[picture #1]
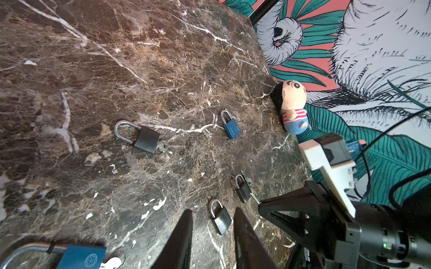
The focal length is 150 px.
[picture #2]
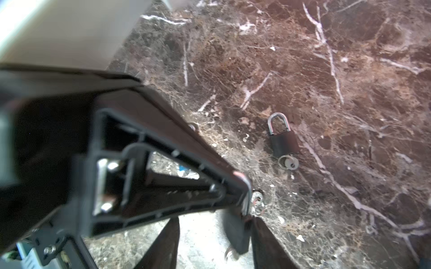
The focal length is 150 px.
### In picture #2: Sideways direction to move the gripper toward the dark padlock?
Right

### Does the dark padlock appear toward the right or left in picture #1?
Left

